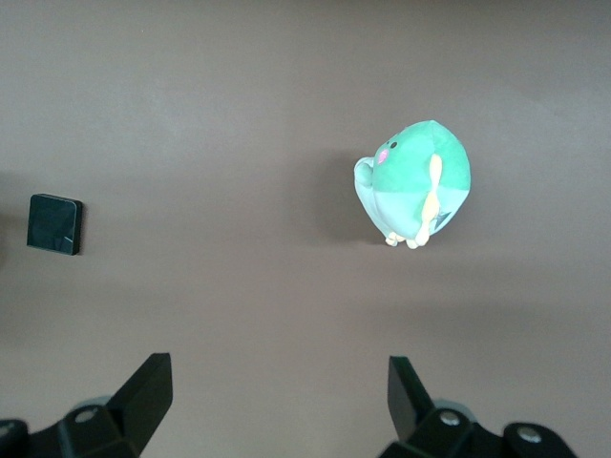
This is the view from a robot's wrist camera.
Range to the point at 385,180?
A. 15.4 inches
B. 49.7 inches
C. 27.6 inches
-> A.
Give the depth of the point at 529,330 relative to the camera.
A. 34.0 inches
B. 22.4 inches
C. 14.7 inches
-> B.
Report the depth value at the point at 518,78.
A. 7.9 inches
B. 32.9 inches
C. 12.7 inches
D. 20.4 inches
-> D.
